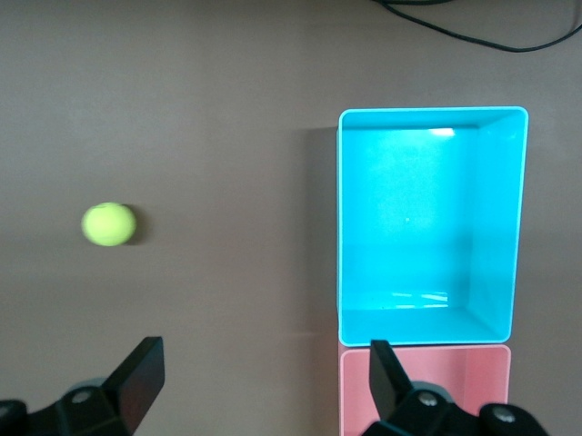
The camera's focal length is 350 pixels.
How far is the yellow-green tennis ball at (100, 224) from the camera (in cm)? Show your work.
Physical size ≈ 7.6 cm
Edges: (82, 224), (135, 224)
Apparent size = 135 - 82 = 53 px
Distance from the camera = focal length * physical size / apparent size = 350 * 7.6 / 53 = 50.2 cm
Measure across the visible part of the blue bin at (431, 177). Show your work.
Physical size ≈ 24.6 cm
Edges: (338, 226), (518, 226)
Apparent size = 518 - 338 = 180 px
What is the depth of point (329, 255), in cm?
56.7
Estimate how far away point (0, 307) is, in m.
0.581
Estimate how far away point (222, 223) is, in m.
0.561
